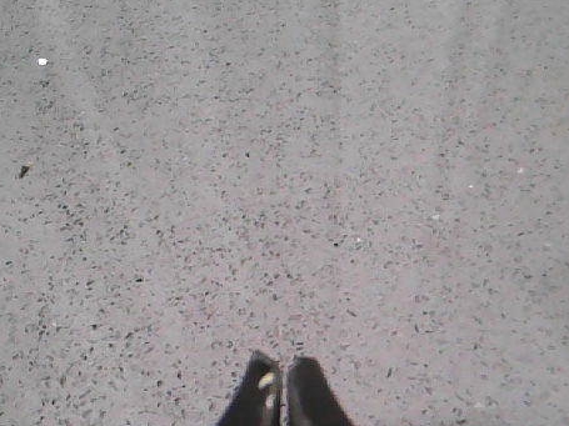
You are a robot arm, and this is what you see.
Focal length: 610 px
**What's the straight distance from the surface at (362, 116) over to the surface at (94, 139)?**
13.9 centimeters.

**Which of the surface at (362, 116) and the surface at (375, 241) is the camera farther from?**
The surface at (362, 116).

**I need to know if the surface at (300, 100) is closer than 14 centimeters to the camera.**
No.

